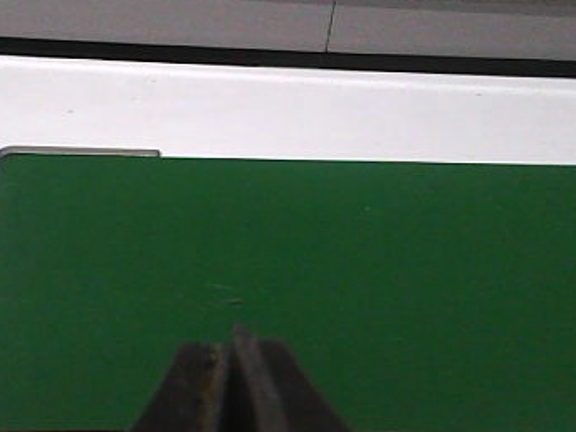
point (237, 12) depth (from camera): 55.2 centimetres
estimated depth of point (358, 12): 55.8 centimetres
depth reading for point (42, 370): 30.1 centimetres
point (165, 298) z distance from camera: 33.2 centimetres
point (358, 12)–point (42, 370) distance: 35.0 centimetres
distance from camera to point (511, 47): 59.0 centimetres
